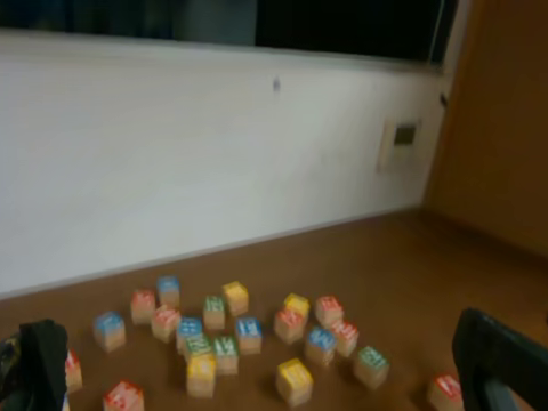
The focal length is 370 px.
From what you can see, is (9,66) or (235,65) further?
(235,65)

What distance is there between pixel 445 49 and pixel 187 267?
853 millimetres

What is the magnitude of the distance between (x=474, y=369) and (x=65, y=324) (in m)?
0.57

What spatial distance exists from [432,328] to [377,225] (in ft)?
1.29

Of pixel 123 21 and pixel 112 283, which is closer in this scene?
pixel 123 21

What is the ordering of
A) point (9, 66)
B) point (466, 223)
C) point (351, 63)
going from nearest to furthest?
1. point (9, 66)
2. point (351, 63)
3. point (466, 223)

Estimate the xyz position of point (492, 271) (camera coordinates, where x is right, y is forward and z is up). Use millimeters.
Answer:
(465, 819, -140)

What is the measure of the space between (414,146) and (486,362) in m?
1.04

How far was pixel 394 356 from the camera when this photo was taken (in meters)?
0.54

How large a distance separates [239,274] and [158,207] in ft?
0.64

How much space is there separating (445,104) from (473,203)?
11.28 inches

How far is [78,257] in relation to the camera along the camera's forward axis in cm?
60.4

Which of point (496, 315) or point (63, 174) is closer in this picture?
point (63, 174)

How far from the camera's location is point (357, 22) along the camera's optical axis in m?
0.82

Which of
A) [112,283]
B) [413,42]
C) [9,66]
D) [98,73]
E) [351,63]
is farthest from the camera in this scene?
[413,42]

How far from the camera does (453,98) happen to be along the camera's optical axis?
3.513ft

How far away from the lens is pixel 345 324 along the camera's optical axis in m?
0.55

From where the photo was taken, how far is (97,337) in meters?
0.49

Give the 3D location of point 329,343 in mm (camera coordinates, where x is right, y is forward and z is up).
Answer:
(75, 510, -187)

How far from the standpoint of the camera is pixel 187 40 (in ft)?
2.02

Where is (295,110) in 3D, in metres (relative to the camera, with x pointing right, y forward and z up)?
(0.042, 0.759, 0.194)

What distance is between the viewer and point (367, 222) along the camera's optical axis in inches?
39.30

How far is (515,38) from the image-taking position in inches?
36.89
